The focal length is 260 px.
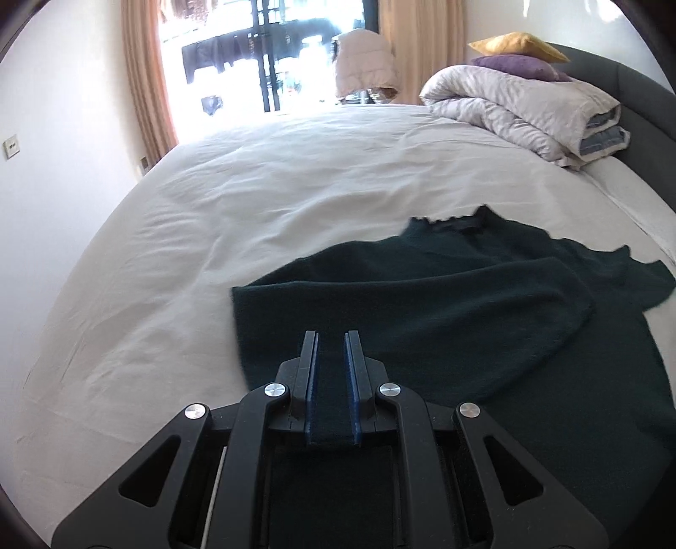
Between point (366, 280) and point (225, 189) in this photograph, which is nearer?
point (366, 280)

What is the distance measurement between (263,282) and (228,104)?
10.366 feet

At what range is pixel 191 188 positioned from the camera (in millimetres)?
424

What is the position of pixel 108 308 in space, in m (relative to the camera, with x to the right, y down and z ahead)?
(-0.254, 0.042, 0.215)

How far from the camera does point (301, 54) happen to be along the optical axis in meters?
2.212

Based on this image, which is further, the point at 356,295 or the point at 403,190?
the point at 403,190

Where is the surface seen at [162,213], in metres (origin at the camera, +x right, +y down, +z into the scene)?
(-0.284, -0.096, 0.364)

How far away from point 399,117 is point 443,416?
41.25 inches

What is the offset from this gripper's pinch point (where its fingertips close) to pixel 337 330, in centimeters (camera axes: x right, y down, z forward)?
(0.4, 0.9, 5.9)

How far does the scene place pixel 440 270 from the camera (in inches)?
9.04

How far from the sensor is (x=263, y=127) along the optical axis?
80.4cm

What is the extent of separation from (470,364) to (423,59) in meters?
2.261

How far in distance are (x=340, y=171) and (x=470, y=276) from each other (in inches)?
12.12

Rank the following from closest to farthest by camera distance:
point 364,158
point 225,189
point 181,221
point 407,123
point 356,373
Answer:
point 356,373 → point 181,221 → point 225,189 → point 364,158 → point 407,123

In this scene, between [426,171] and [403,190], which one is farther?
[426,171]

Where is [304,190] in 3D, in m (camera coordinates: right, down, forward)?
(-0.042, -0.122, 0.387)

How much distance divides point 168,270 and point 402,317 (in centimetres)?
25.0

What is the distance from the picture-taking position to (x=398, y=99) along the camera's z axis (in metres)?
1.684

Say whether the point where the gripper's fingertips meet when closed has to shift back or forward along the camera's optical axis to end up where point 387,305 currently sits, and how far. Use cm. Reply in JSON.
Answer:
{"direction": "forward", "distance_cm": 6.9}

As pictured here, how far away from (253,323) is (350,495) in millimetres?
142

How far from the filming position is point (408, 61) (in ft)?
4.885

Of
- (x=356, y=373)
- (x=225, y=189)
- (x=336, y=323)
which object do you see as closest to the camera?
(x=356, y=373)

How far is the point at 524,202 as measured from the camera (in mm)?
360

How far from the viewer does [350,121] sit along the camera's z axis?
2.617ft

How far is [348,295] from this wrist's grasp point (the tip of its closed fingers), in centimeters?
7.8

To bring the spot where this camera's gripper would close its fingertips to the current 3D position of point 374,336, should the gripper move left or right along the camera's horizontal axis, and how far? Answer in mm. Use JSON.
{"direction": "right", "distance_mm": 31}

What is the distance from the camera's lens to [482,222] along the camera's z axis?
0.932 ft
